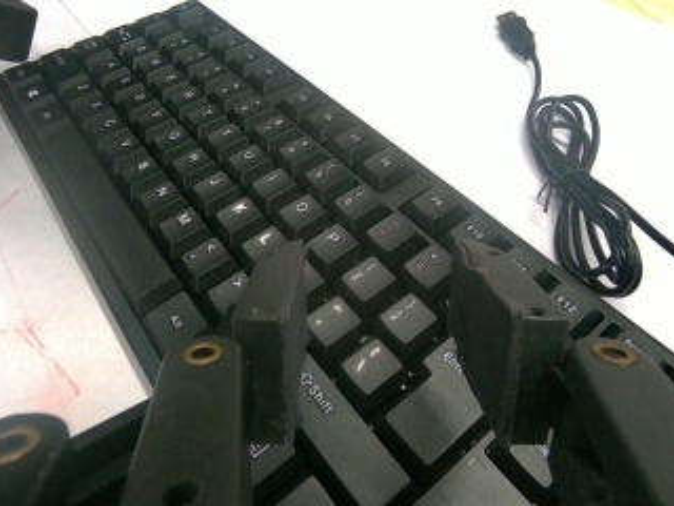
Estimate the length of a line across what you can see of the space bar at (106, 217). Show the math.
True span ≈ 1.6 cm
Endpoints: (87, 229), (125, 206)
Span in pixels = √((125 - 87)² + (229 - 206)²) = 44 px
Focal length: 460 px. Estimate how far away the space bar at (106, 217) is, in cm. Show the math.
Depth = focal length · true span / span in pixels = 460 · 1.6 / 44 = 16.7 cm
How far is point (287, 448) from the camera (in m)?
0.121
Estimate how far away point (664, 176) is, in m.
0.210
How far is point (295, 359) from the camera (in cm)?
8.2
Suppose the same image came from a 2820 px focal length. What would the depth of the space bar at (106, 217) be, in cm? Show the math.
Depth = focal length · true span / span in pixels = 2820 · 1.6 / 44 = 102.5 cm
